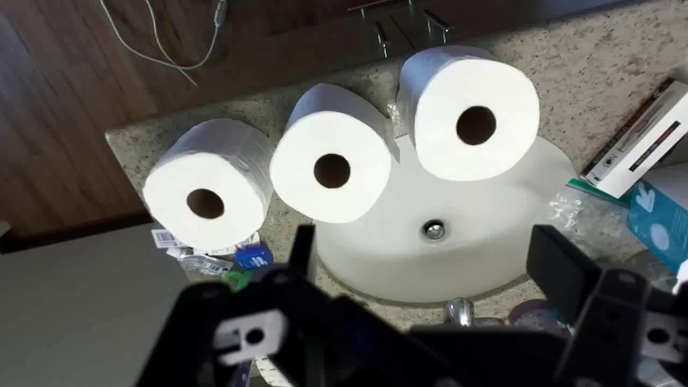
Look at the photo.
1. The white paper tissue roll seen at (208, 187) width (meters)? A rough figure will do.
0.17 m.
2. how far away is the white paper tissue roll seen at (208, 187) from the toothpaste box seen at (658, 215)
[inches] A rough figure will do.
23 in.
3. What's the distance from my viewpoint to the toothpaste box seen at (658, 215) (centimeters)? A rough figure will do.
54 cm.
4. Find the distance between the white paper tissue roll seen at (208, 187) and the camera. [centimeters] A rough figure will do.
44 cm.
